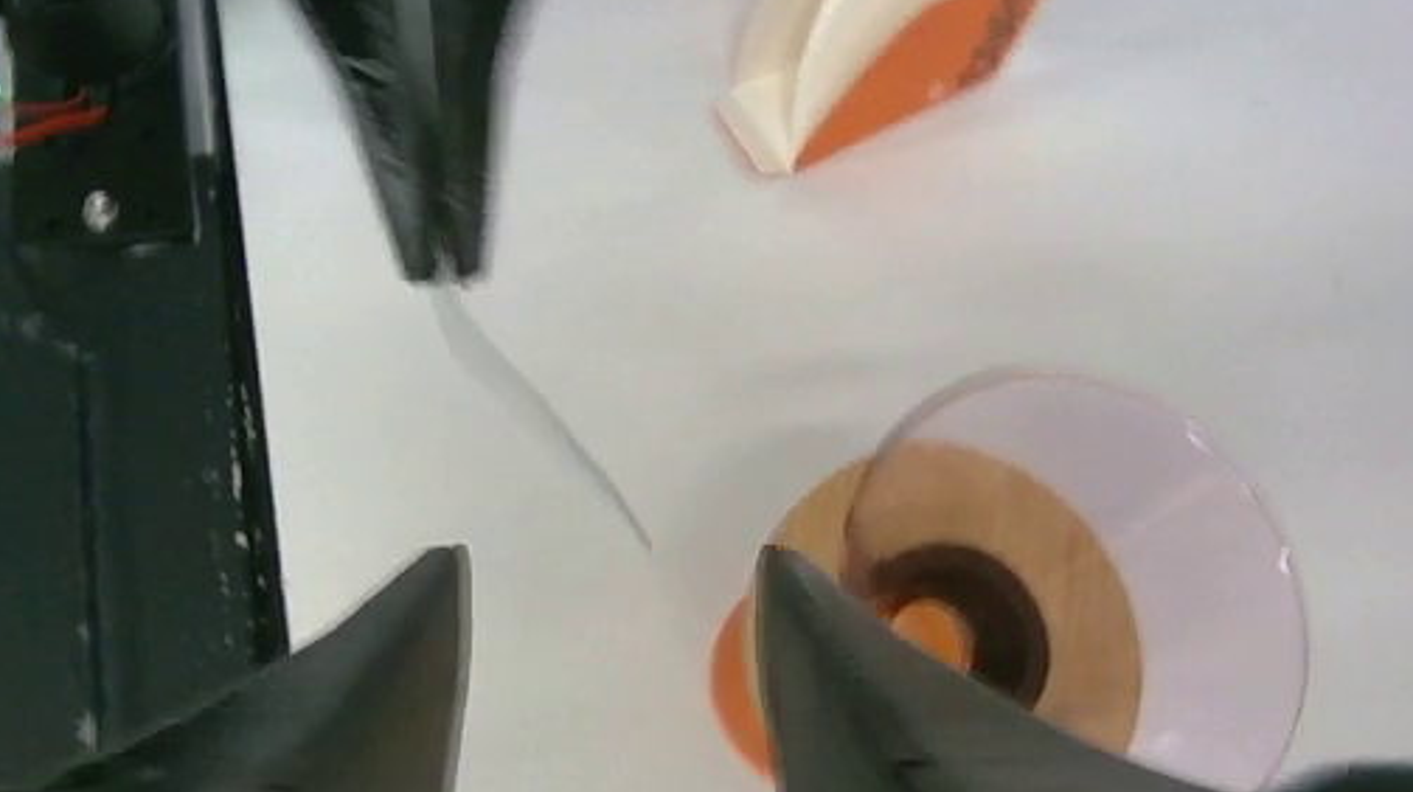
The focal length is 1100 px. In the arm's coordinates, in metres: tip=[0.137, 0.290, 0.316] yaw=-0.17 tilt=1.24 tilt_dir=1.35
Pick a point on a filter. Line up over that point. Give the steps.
Filter: pixel (1046, 523)
Going straight down, the gripper lands at: (514, 749)
Gap right in the image ≈ 0.151 m
Gap up in the image ≈ 0.055 m
Image right, in the arm's axes = (cos(yaw), sin(yaw)) = (cos(-0.17), sin(-0.17)) = (0.986, -0.169)
Image up, in the arm's axes = (-sin(yaw), cos(yaw)) = (0.169, 0.986)
Move = gap right × image right + gap up × image up = 0.151 × (0.986, -0.169) + 0.055 × (0.169, 0.986) = (0.158, 0.029) m
Goal = tip + move = (0.137, 0.290) + (0.158, 0.029) = (0.295, 0.319) m
Length of the move = √(0.158² + 0.029²) = 0.161 m
Lined up before the move (within 0.02 m)? 0.161 ≥ 0.02, so no
